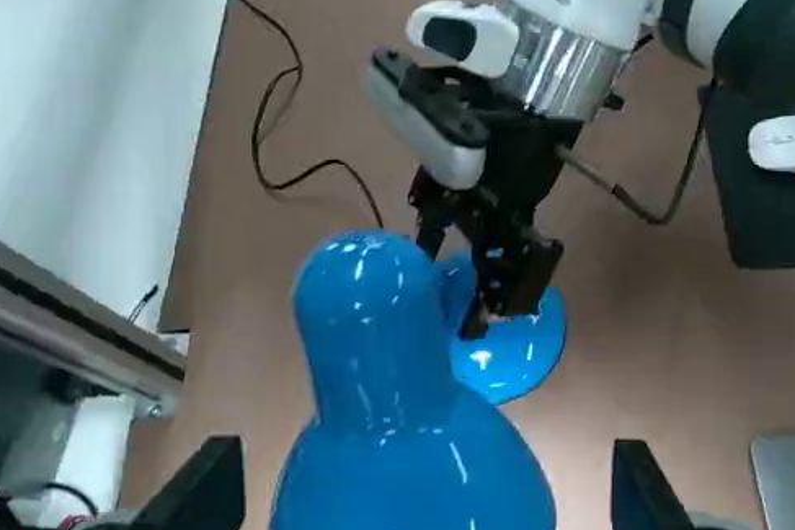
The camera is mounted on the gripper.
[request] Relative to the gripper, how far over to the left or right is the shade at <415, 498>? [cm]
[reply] 0.9cm left
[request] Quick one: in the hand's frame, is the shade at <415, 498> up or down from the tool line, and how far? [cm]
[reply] 4.2cm down
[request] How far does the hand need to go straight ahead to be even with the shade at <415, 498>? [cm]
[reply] 5.2cm
